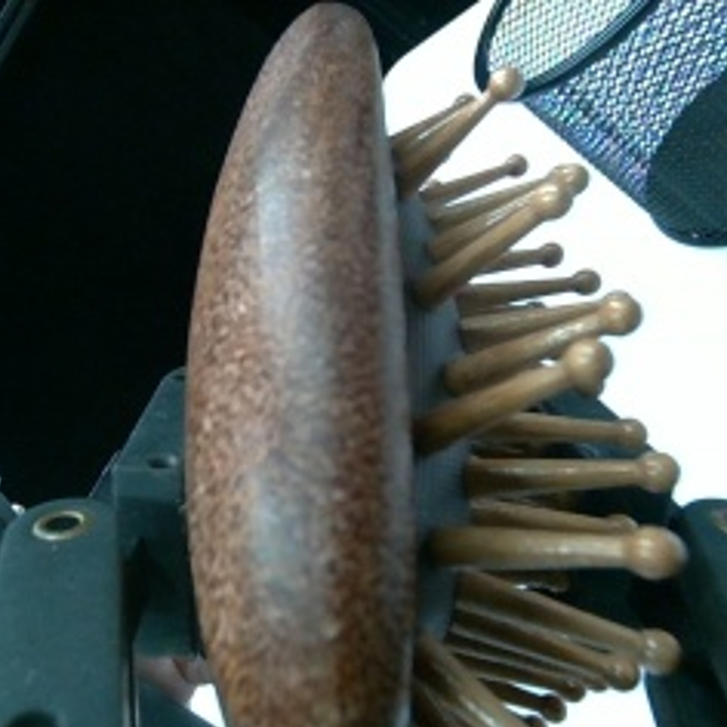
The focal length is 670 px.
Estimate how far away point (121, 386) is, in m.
1.30
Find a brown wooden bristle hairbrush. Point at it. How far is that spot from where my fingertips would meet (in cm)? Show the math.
Where the fingertips would meet: pixel (360, 407), depth ≈ 11.2 cm
Brown wooden bristle hairbrush: pixel (377, 500), depth ≈ 5.2 cm
Ahead = object depth - fingertip depth = 5.2 - 11.2 = -6.0 cm
Right of the fingertips ≈ -0.3 cm
Down from the fingertips ≈ 0.4 cm
Distance = √(ahead² + right² + down²) = √((-6.0)² + (-0.3)² + 0.4²) = 6.0 cm
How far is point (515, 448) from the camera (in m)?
0.08
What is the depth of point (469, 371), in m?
0.07
